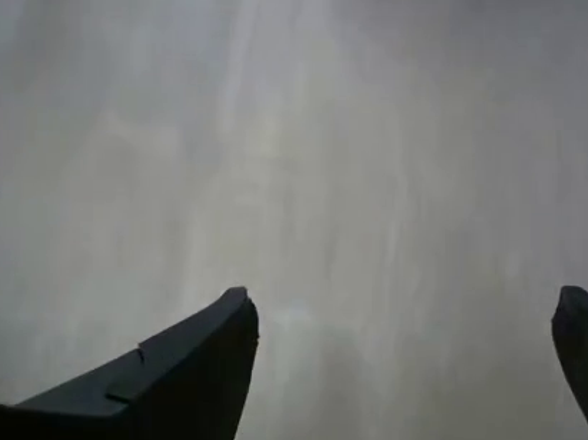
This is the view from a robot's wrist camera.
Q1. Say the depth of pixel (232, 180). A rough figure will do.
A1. 22 cm from the camera.

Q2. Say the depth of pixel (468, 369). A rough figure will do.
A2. 18 cm from the camera.

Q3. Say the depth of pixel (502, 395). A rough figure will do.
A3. 18 cm from the camera.

